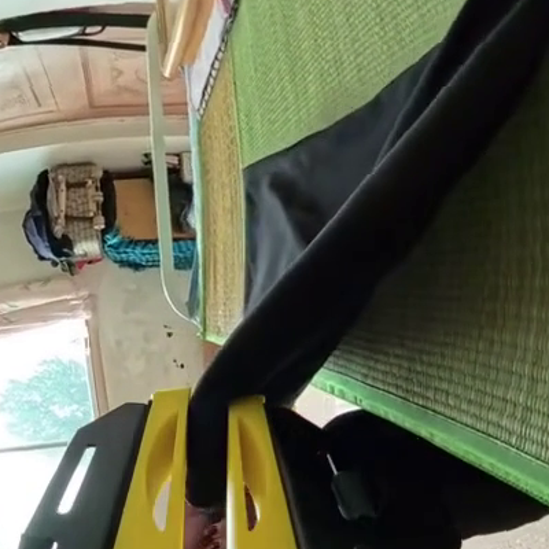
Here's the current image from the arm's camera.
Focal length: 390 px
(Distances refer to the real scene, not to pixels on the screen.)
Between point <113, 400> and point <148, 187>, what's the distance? 201.0 cm
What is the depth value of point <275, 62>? 58.5 cm
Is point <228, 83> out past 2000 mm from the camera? No
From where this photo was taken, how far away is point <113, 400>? 334.7 cm
